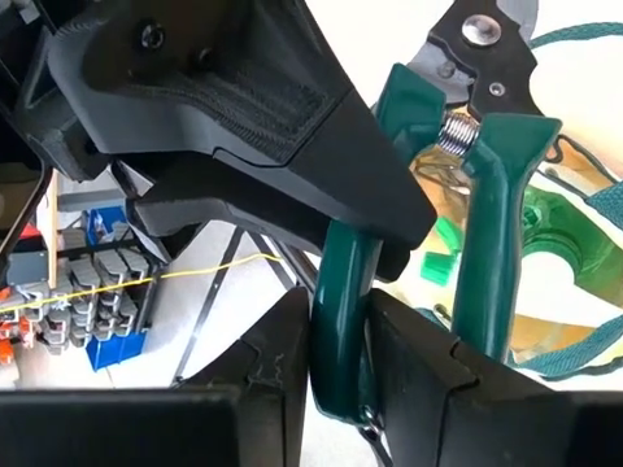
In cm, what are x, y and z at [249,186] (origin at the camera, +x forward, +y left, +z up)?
(11.6, 1.7, 1.3)

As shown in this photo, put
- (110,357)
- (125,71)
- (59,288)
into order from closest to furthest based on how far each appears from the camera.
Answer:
(125,71) → (59,288) → (110,357)

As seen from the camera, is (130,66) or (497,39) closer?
(130,66)

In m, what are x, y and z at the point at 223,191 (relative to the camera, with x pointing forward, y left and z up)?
(0.116, 0.024, 0.012)

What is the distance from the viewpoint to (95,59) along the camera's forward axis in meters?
0.074

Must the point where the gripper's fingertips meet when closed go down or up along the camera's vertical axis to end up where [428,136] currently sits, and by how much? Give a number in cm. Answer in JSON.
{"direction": "up", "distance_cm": 4.4}

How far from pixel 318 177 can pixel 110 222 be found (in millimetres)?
3467

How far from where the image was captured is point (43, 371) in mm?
3419

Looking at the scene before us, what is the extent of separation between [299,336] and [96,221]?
3.666 m

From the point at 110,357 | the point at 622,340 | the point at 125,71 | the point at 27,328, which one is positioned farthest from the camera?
the point at 110,357

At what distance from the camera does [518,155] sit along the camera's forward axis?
0.332 ft

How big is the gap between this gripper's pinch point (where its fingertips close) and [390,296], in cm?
1.8

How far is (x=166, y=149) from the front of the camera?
0.308 feet

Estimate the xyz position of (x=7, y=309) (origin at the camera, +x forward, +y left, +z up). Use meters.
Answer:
(2.248, 1.683, -0.419)

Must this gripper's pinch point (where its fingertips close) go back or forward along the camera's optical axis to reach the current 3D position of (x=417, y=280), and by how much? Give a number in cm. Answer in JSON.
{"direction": "forward", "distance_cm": 15.0}

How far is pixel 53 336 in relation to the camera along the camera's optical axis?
280.5cm

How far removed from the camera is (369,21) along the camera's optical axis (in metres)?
0.419

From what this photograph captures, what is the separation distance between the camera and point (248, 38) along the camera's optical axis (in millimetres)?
93

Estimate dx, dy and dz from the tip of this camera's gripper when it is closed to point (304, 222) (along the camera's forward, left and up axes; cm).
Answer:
(0.2, 0.9, 2.3)

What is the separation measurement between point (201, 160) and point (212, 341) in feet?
8.854

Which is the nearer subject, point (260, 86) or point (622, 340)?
point (260, 86)

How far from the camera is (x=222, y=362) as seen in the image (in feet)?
0.219

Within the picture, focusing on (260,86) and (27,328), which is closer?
(260,86)

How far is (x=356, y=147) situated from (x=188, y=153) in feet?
0.180

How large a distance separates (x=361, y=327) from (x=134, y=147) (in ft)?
0.212

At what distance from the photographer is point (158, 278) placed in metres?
3.089
